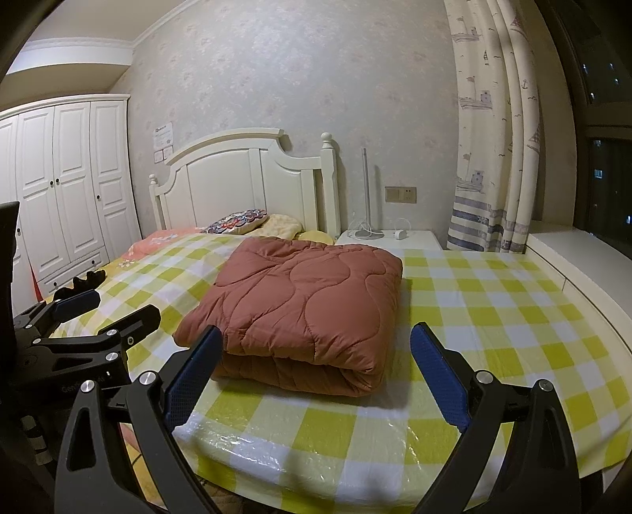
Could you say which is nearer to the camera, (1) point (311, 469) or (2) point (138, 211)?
(1) point (311, 469)

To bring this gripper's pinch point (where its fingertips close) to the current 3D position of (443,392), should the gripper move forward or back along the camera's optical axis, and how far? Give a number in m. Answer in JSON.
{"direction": "back", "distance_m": 0.051}

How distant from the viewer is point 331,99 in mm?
1131

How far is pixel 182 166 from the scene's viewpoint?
58.37 inches

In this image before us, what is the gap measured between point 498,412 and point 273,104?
5.111 ft

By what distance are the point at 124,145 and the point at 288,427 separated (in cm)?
260.2

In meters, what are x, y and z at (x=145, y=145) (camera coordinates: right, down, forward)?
(-1.523, -1.019, 1.578)

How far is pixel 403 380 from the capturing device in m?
0.258

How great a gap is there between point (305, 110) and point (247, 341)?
4.406 ft

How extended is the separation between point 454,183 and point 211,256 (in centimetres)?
121.2

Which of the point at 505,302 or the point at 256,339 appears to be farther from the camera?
the point at 505,302

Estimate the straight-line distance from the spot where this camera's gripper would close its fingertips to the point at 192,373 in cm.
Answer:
7.0

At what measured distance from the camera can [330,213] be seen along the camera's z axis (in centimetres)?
133.3

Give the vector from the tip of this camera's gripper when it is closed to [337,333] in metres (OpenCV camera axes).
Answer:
(0.017, 0.028, 0.082)

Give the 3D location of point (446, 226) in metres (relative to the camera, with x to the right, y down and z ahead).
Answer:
(0.722, -0.193, 1.225)

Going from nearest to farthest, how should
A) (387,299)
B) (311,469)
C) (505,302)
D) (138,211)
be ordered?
(311,469) → (387,299) → (505,302) → (138,211)

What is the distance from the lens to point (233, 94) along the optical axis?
1.249 meters

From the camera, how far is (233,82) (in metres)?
1.214

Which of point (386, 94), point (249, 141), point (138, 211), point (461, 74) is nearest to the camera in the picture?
point (461, 74)

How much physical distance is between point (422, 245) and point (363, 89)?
0.881 m

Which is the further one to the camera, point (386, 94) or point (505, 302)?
point (386, 94)

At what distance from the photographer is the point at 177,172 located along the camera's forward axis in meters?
1.516

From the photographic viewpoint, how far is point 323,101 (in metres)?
1.149

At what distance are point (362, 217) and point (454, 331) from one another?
3.557 ft

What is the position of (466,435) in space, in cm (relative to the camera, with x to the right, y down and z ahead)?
(4.2, 4.9, 4.5)

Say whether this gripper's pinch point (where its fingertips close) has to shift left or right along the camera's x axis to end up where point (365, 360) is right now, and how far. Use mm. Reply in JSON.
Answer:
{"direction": "right", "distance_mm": 42}

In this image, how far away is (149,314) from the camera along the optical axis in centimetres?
13.0
